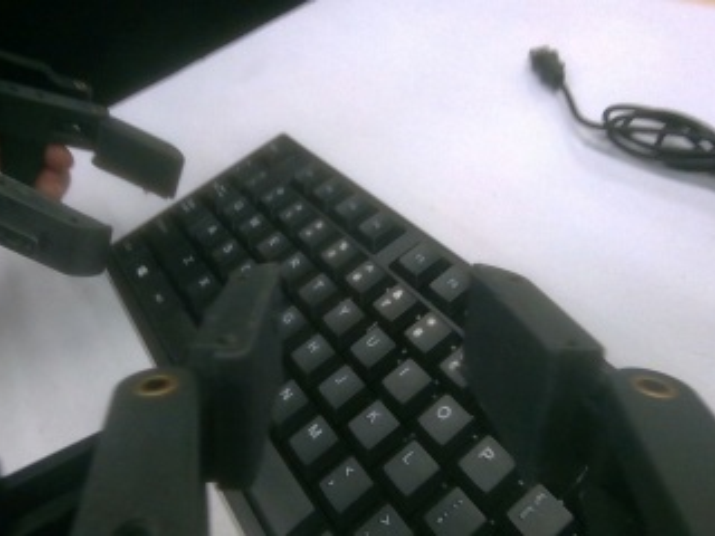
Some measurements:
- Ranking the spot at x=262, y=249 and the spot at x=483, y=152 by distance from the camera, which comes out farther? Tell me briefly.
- the spot at x=483, y=152
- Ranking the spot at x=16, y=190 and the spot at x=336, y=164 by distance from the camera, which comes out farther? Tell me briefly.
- the spot at x=336, y=164
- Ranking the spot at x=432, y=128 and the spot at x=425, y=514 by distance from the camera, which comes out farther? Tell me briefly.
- the spot at x=432, y=128
